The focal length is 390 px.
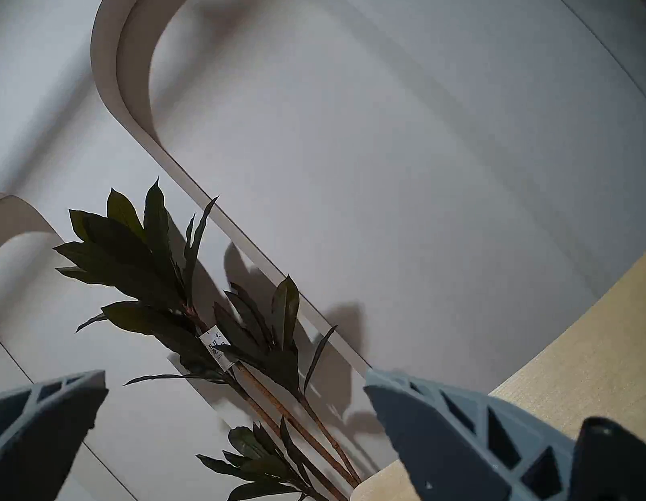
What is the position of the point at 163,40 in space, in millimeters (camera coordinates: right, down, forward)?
(-599, -835, 1415)

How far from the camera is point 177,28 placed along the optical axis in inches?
55.45

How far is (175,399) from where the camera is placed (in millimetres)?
1545

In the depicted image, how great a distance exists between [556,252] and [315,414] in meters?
1.005

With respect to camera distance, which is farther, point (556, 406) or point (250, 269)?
point (250, 269)

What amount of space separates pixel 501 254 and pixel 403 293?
1.199ft

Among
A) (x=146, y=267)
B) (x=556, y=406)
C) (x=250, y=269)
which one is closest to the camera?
(x=556, y=406)

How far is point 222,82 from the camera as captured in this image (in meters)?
1.422

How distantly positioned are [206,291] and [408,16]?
1.091 meters

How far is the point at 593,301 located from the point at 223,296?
1324mm

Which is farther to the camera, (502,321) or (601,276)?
(502,321)

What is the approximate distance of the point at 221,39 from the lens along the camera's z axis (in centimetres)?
140.7

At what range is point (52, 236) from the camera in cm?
149.9

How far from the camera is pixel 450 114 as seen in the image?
1322 mm

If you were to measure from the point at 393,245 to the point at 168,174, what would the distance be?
831 millimetres

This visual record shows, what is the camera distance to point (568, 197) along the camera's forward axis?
1234 millimetres

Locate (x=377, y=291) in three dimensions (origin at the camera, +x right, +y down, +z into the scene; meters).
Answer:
(0.206, 0.147, 1.475)

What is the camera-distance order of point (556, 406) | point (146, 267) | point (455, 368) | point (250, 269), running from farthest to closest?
point (455, 368), point (250, 269), point (146, 267), point (556, 406)

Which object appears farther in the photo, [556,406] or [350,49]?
[350,49]

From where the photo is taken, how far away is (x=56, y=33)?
123.8cm

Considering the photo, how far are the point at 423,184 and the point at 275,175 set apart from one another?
52.3 centimetres

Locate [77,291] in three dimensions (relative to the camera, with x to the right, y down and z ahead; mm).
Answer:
(-1056, 173, 1520)

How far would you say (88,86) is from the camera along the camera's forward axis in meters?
1.253
